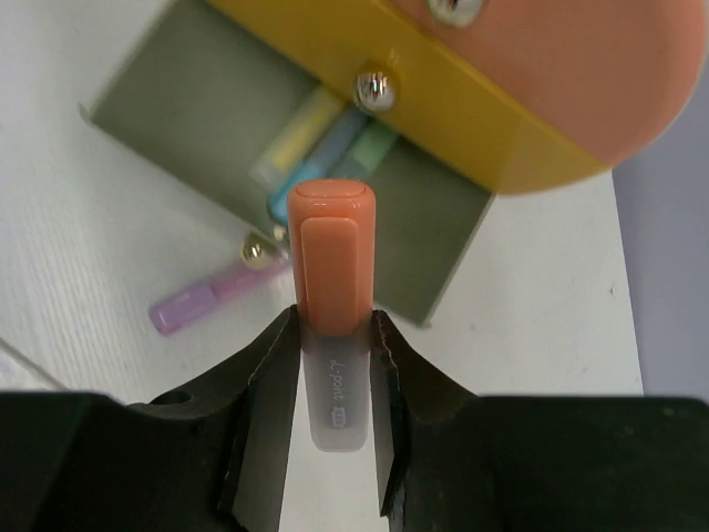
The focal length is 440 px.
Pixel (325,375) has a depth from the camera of 0.15 m.
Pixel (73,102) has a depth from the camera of 0.29 m.
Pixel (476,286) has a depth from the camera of 0.38 m.
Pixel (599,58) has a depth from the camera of 0.16 m.
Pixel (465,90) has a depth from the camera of 0.20 m.
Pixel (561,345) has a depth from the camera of 0.40 m.
